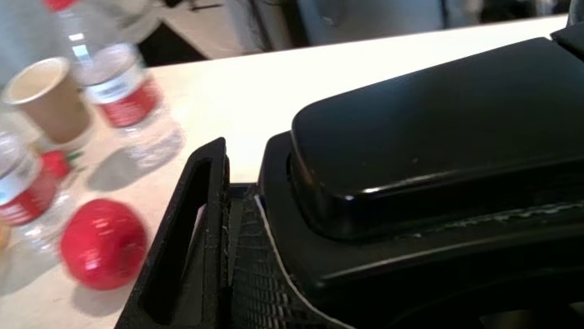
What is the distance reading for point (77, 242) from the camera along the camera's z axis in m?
0.432

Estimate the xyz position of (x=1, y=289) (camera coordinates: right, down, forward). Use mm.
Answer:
(-296, 127, 506)

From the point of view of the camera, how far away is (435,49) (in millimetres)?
575

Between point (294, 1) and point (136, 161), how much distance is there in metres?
1.075

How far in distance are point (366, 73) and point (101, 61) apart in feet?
0.890

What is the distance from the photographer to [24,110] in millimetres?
593

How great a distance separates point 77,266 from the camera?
0.431 metres

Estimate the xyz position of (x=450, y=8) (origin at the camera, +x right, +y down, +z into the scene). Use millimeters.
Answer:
(517, -512, 1845)

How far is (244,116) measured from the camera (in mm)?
590

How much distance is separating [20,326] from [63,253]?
0.334 feet

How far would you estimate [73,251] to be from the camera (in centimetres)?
43.1

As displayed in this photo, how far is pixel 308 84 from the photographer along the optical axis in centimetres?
59.4

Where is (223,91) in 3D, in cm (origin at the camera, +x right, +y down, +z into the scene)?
(-8.4, -8.7, 63.6)

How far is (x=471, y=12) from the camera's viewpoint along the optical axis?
68.14 inches

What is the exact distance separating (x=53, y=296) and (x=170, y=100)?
0.279 meters

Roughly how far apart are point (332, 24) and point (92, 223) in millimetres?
1617

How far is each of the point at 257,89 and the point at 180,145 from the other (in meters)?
0.110

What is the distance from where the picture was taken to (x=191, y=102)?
2.098 ft
